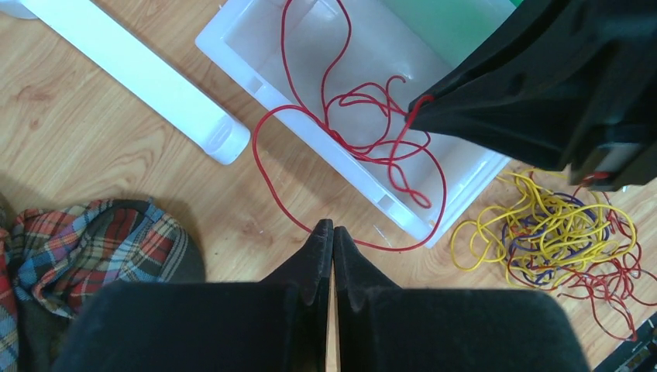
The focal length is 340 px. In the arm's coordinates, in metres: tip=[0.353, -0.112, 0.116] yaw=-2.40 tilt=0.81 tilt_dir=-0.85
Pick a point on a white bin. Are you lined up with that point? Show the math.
White bin: pixel (238, 40)
Where the gripper would land, going straight down: (332, 204)
Error right in the picture ≈ -0.051 m
Error up in the picture ≈ 0.094 m
Picture right, in the arm's axes = (cos(yaw), sin(yaw)) = (cos(-2.40), sin(-2.40)) = (-0.737, -0.675)
Picture up, in the arm's axes = (-sin(yaw), cos(yaw)) = (0.675, -0.737)
Move = error right × picture right + error up × picture up = -0.051 × (-0.737, -0.675) + 0.094 × (0.675, -0.737) = (0.101, -0.035) m
Goal = tip + move = (0.353, -0.112) + (0.101, -0.035) = (0.454, -0.147) m
Distance to move = √(0.101² + (-0.035)²) = 0.107 m
Lined up (within 0.02 m)? 0.107 ≥ 0.02, so no
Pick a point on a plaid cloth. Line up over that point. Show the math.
Plaid cloth: pixel (97, 243)
Where the gripper would land, going straight down: (332, 204)
Error right in the picture ≈ -0.157 m
Error up in the picture ≈ -0.025 m
Picture right, in the arm's axes = (cos(yaw), sin(yaw)) = (cos(-2.40), sin(-2.40)) = (-0.737, -0.675)
Picture up, in the arm's axes = (-sin(yaw), cos(yaw)) = (0.675, -0.737)
Move = error right × picture right + error up × picture up = -0.157 × (-0.737, -0.675) + (-0.025) × (0.675, -0.737) = (0.099, 0.124) m
Goal = tip + move = (0.353, -0.112) + (0.099, 0.124) = (0.452, 0.012) m
Distance to move = √(0.099² + 0.124²) = 0.159 m
Lined up before the move (within 0.02 m)? 0.159 ≥ 0.02, so no
